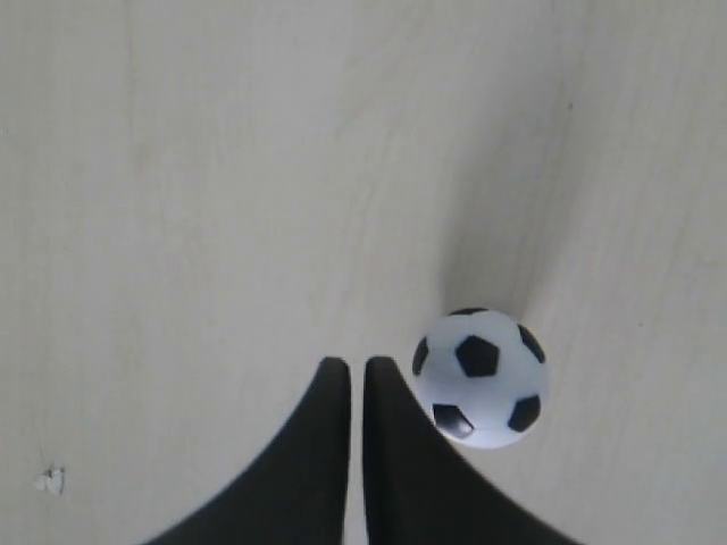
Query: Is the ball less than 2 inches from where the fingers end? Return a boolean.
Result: True
